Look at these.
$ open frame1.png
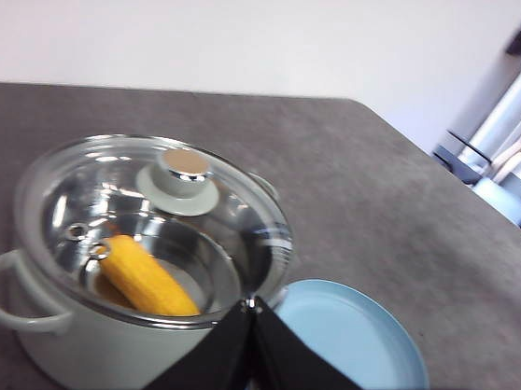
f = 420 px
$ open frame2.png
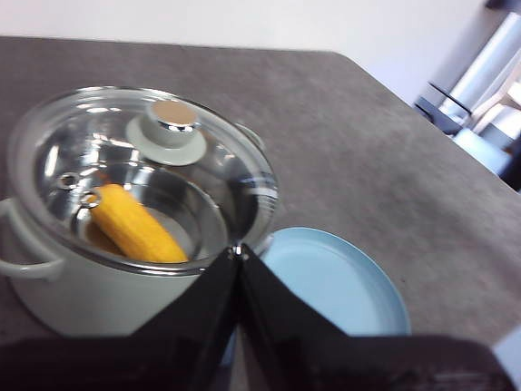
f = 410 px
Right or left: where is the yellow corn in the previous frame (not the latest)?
left
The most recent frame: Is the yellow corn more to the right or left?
left
